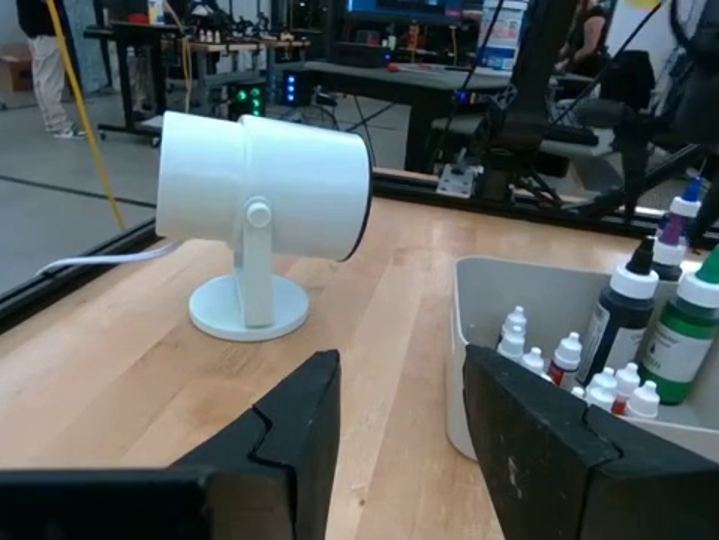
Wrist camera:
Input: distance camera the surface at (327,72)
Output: 1.24 meters.
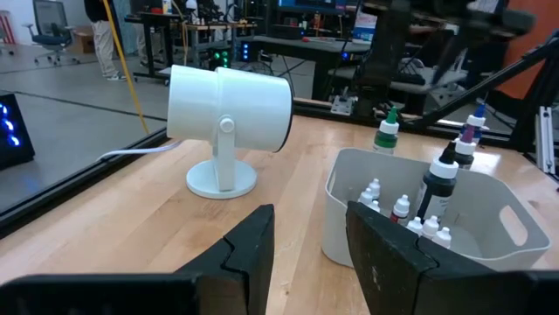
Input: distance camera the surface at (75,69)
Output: 4.02 meters.
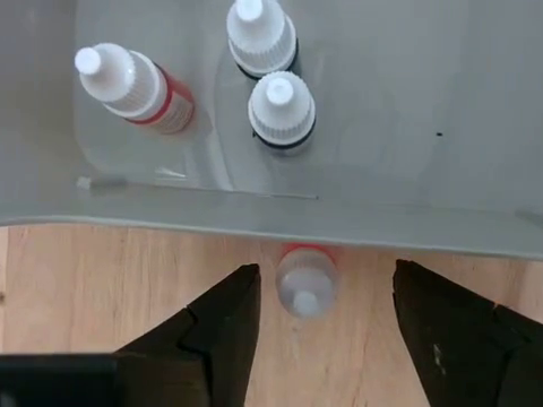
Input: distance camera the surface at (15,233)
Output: 0.14 meters.
